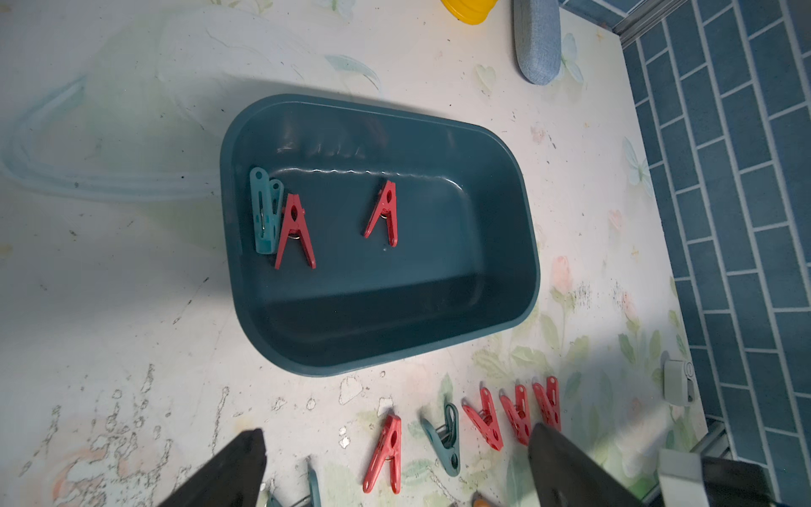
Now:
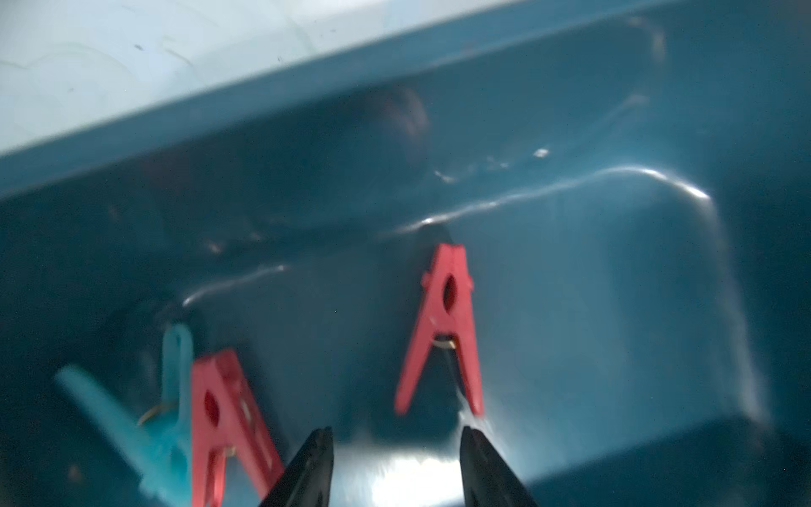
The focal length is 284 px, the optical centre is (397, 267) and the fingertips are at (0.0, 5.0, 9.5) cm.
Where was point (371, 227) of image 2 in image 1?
[361, 167]
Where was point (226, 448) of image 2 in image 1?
[295, 233]
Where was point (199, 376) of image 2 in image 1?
[290, 198]
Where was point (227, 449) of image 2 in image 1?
[295, 233]
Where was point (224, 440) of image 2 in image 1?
[297, 227]
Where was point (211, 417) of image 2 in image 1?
[293, 216]
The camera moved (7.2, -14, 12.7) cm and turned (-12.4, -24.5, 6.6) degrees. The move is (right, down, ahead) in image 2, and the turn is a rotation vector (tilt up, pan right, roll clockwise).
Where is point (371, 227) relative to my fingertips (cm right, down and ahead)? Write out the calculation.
In image 1: (361, 167)
Lens distortion: small, but non-square pixels can throw off triangulation
Estimated depth ≈ 10.3 cm
Right of the camera = (x - centre x) * depth / focal length = (371 - 397) * 10.3 / 284 = -0.9 cm
Down from the camera = (y - centre y) * depth / focal length = (227 - 267) * 10.3 / 284 = -1.5 cm
From the fingertips = (right, down, depth) - fingertips = (-0.9, -1.5, 10.3) - (0.0, 5.0, 9.5) = (-0.9, -6.5, 0.8) cm
If I closed now, would that point be between the fingertips? no
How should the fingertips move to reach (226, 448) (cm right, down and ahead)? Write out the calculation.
In image 1: (295, 233)
Lens distortion: small
Corrected for the turn = (295, 233) rotated by (12.4, 24.5, -6.6) degrees = (412, 176)
Disparity in y = 176 - 448 = -272 px
Pixels from centre = 176 - 267 = -91 px
Depth = (focal length * move down - pixels from centre * move ahead) / disparity = (284 * (-14) - (-91) * 12.7) / (-272) = (-3976 - (-1155.7)) / (-272) = -2820.3 / (-272) = 10.4 cm
Right of the camera ≈ -6.3 cm
Down from the camera ≈ 6.2 cm
From the fingertips = (right, down, depth) - fingertips = (-6.3, 6.2, 10.4) - (0.0, 5.0, 9.5) = (-6.3, 1.2, 0.9) cm
If I closed now, would that point be between the fingertips? no
